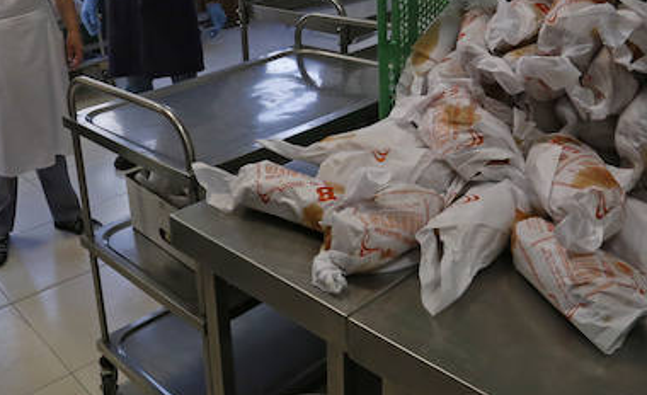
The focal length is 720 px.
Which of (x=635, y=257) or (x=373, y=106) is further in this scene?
(x=373, y=106)

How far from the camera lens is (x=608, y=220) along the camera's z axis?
0.84 meters

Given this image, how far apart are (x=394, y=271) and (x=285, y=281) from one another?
128mm

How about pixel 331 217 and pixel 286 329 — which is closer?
pixel 331 217

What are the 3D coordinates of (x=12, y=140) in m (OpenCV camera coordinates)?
(-0.99, -0.18, 2.15)

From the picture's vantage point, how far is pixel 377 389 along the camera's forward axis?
153cm

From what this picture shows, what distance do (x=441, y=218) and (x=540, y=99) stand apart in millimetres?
232

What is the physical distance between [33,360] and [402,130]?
137cm

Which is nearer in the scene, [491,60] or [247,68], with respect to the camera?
[491,60]

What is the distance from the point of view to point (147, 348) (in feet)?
5.82

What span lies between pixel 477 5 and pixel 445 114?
22 centimetres

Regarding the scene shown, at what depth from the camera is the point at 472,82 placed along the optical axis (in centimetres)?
103

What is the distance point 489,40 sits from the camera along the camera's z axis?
988 millimetres

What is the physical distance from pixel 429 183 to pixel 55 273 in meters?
1.70

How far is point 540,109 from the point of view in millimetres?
990

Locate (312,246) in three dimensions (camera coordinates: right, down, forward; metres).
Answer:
(-0.02, 0.06, 0.96)

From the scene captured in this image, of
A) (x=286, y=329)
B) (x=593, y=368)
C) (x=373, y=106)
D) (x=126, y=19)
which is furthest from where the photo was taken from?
(x=126, y=19)

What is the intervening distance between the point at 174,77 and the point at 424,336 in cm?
221

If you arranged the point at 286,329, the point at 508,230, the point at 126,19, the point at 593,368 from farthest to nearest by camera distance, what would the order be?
the point at 126,19
the point at 286,329
the point at 508,230
the point at 593,368

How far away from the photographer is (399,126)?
1034 mm

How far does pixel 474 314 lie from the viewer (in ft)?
2.73

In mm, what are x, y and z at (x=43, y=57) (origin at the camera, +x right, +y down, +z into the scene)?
(-886, -442, 2126)

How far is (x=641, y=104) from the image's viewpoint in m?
0.91
